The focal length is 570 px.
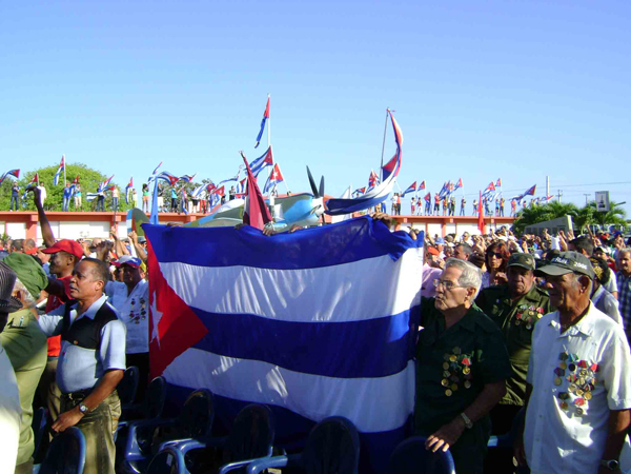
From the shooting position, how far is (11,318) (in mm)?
3307

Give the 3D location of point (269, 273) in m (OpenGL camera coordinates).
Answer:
(-0.37, -0.29, -4.57)

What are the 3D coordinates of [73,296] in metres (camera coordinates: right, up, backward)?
(-1.65, -0.40, -3.88)

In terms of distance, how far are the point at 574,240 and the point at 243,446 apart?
4390mm

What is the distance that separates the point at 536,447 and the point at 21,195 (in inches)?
1903

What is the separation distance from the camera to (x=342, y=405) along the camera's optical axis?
3846 millimetres

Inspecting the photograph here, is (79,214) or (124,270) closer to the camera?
(124,270)

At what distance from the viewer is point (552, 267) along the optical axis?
9.75 ft

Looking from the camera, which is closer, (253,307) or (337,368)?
(337,368)

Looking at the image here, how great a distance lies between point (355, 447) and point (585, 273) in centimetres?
165

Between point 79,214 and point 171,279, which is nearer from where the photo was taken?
point 171,279

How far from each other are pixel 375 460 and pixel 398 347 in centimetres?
72

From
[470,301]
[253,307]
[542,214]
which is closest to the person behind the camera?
[470,301]

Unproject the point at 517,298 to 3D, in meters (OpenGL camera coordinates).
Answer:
(1.48, -0.45, -4.17)

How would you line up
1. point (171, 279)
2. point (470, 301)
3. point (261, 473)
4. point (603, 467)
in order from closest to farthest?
point (603, 467), point (470, 301), point (261, 473), point (171, 279)

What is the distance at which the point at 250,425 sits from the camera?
4.13m

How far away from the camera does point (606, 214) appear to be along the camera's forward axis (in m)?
28.5

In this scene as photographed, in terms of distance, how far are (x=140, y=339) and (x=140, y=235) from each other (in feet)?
11.1

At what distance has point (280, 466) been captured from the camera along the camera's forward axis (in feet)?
12.2

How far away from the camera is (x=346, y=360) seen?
12.7ft

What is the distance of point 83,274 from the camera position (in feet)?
12.8

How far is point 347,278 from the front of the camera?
394 centimetres

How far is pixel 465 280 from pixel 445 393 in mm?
652
